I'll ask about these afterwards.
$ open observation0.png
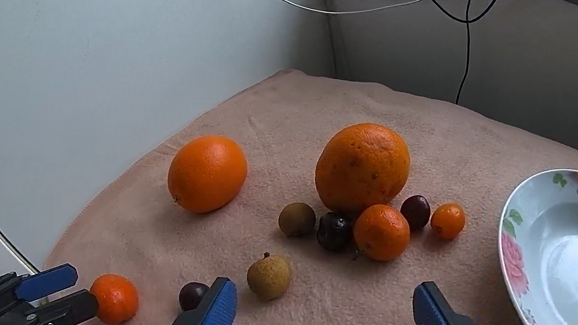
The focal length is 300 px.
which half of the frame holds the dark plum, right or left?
left
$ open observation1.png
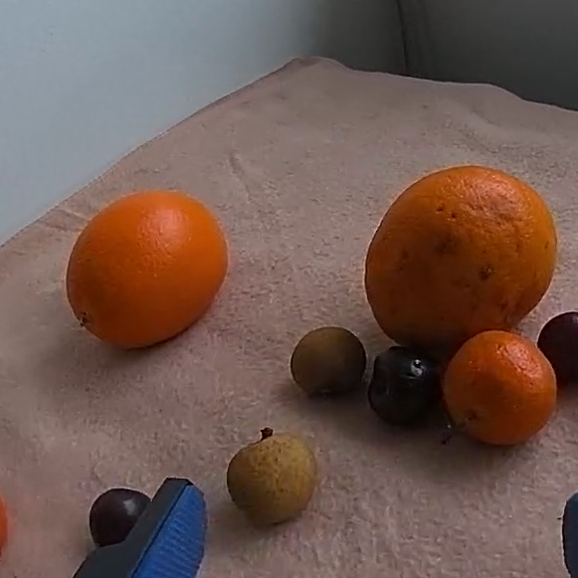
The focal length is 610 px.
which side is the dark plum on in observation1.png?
left
